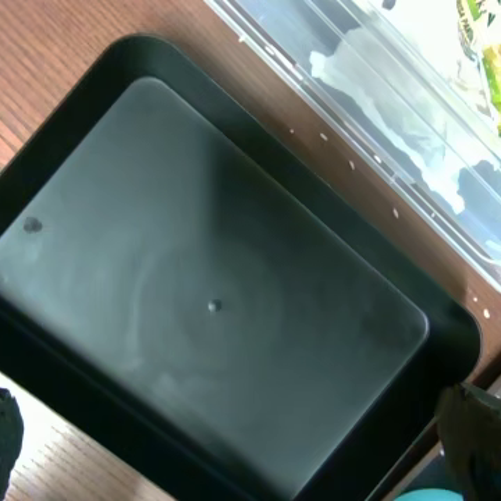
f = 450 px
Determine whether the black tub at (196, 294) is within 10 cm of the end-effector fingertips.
no
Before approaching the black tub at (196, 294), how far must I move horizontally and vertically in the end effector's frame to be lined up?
left 1.7 cm, down 7.3 cm
